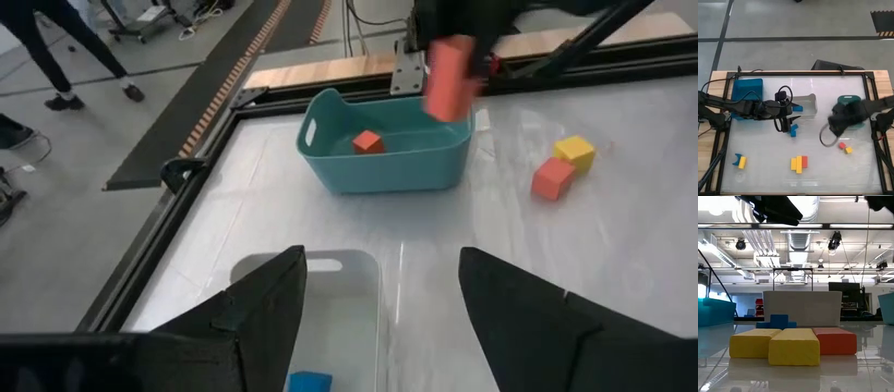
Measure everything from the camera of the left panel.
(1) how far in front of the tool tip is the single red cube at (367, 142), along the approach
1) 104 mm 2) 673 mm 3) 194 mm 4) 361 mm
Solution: 4)
